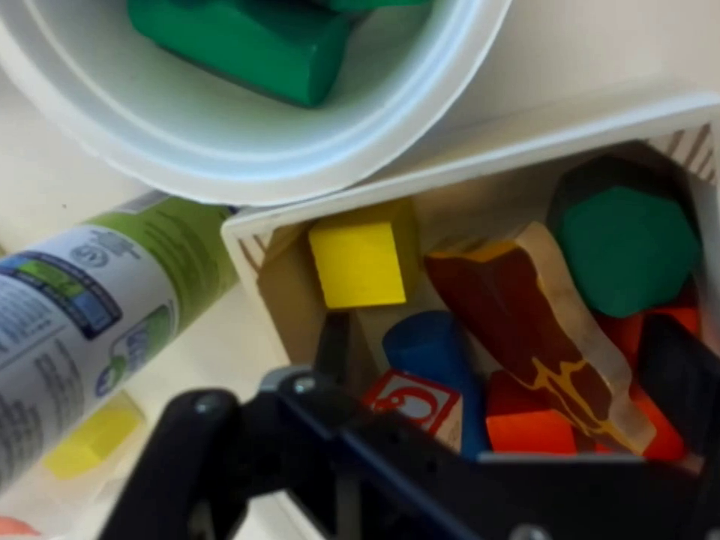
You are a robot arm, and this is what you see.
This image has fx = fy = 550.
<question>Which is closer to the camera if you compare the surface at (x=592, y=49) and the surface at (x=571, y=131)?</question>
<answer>The surface at (x=571, y=131).</answer>
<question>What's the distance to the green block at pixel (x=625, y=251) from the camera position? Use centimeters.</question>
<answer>15cm.</answer>
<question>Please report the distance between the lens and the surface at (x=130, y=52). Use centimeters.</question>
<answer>16cm.</answer>
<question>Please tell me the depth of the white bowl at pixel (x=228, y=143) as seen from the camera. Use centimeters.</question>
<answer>16cm.</answer>
